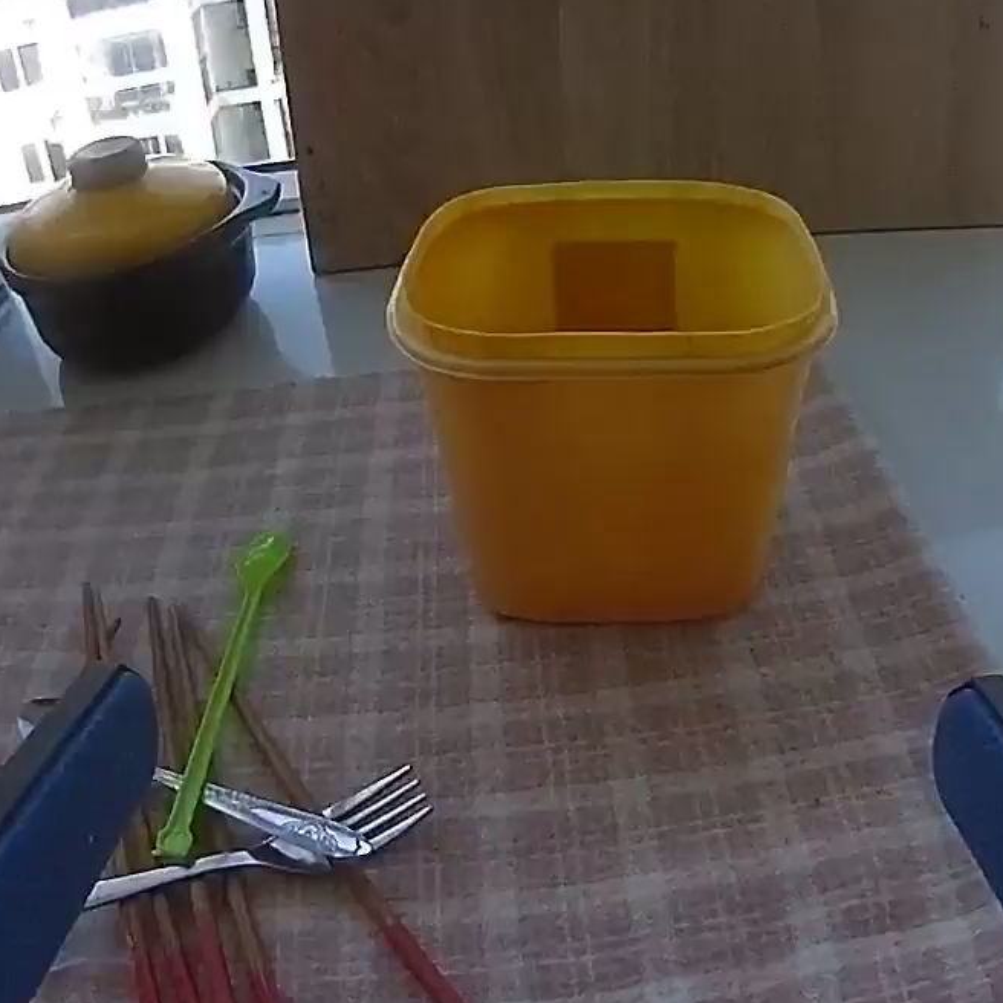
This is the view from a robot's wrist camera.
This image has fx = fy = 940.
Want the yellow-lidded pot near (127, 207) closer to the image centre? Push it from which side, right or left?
left
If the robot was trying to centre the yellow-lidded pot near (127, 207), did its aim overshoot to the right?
yes
